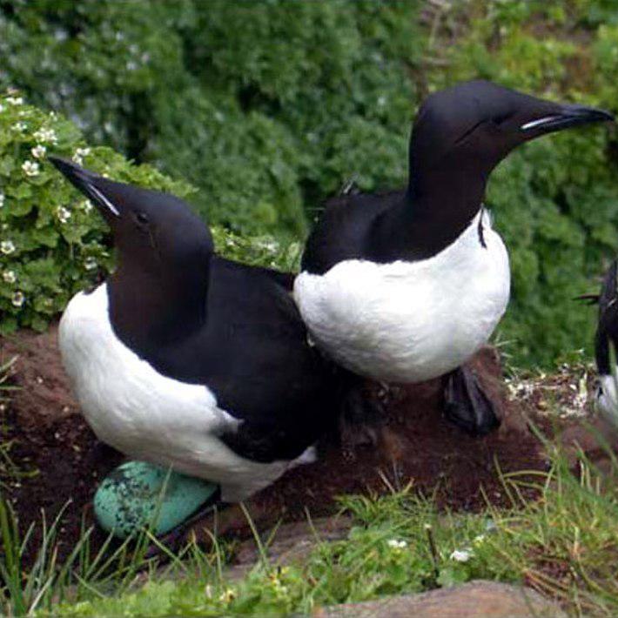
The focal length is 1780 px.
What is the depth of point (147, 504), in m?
5.42
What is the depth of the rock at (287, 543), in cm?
532.4
